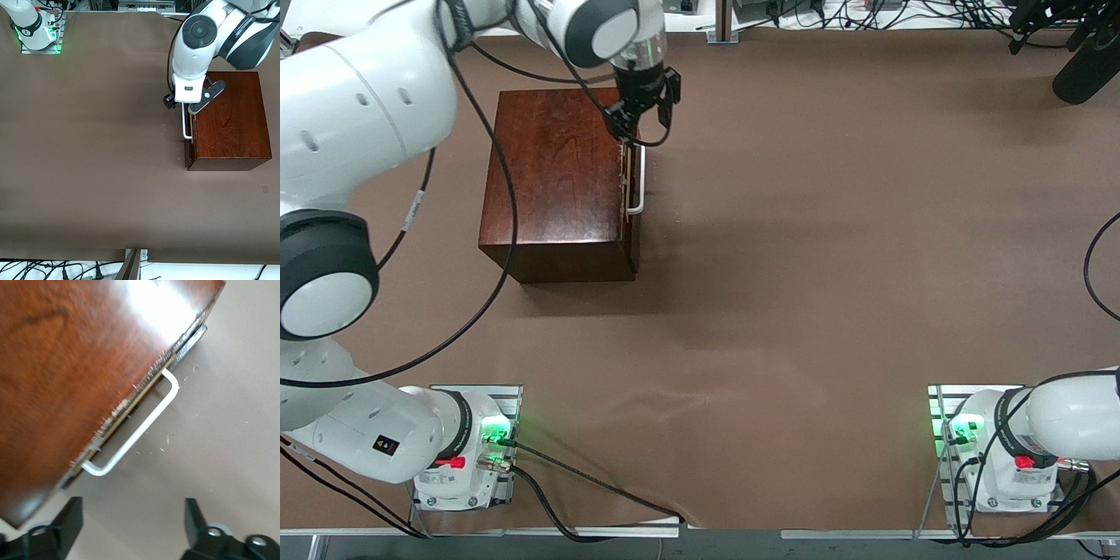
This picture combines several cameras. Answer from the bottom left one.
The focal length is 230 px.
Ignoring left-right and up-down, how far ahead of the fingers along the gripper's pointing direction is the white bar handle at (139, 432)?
154mm

